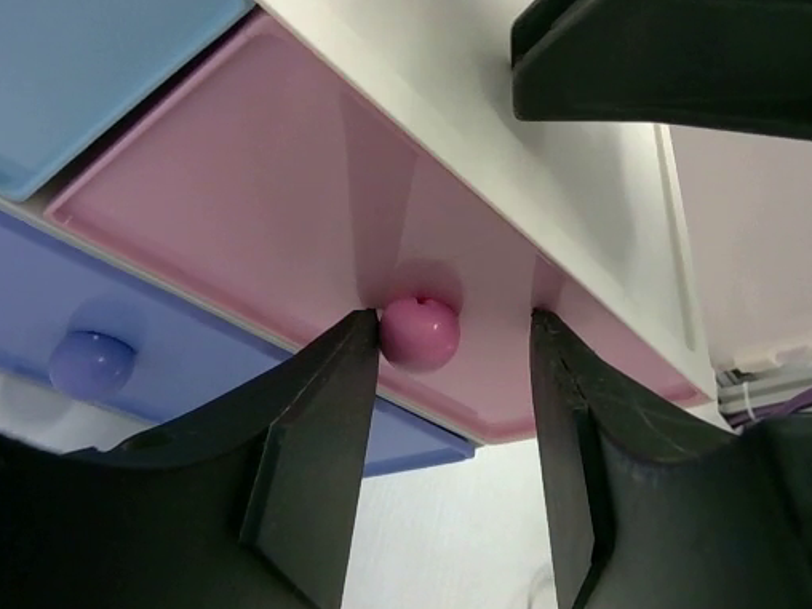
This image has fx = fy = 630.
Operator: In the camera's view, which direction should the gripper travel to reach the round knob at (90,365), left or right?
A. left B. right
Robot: A
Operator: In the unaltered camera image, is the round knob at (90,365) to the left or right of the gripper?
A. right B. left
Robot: B
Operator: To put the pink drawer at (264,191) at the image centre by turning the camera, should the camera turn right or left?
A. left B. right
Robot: A
